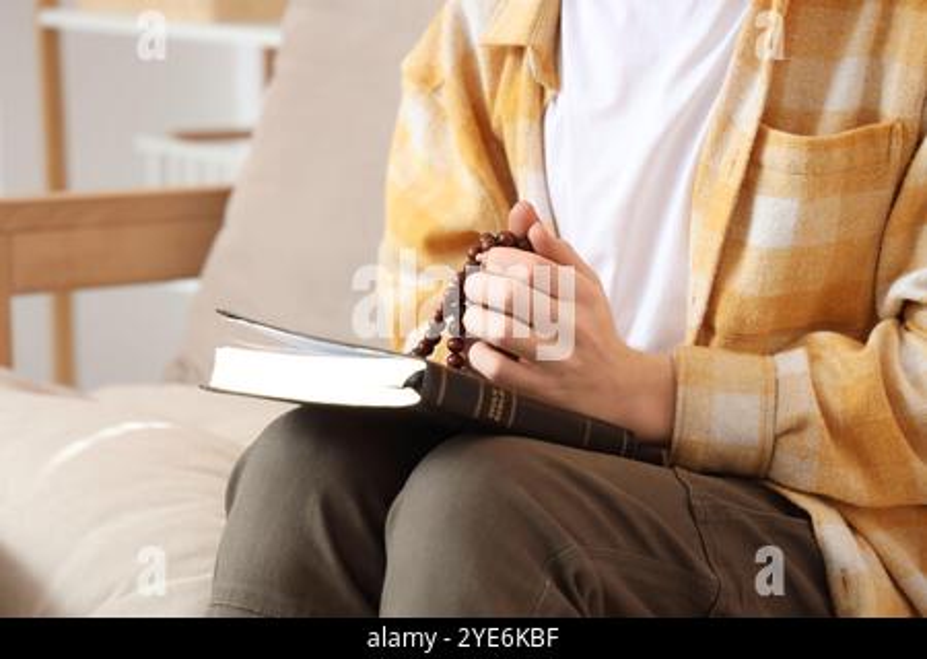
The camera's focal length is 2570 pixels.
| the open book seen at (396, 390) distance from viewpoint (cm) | 141.1 |
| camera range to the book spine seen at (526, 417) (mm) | 1471 |
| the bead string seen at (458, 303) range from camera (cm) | 160.2 |
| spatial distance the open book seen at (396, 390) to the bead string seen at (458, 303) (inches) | 7.9 |
